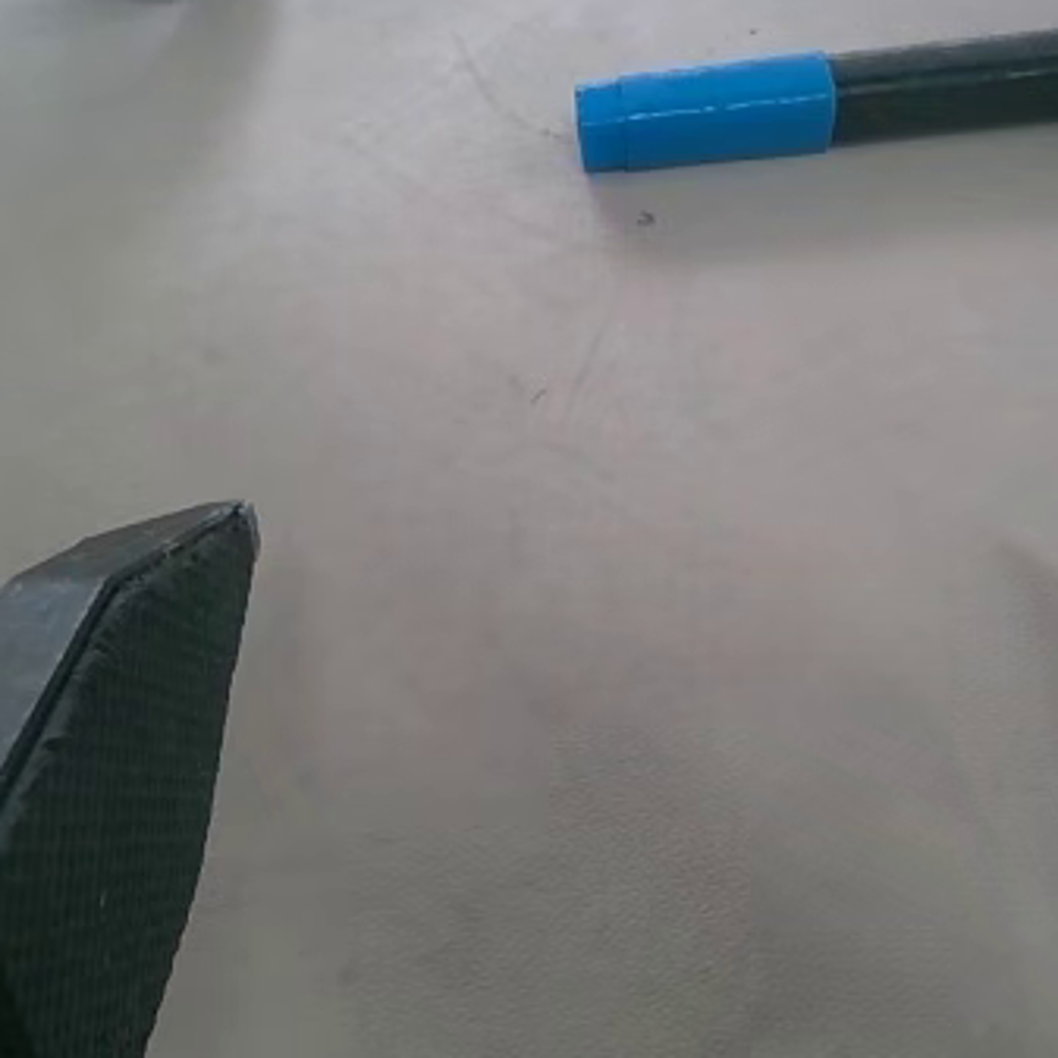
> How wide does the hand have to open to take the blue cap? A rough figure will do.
12 mm
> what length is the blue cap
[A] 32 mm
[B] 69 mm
A
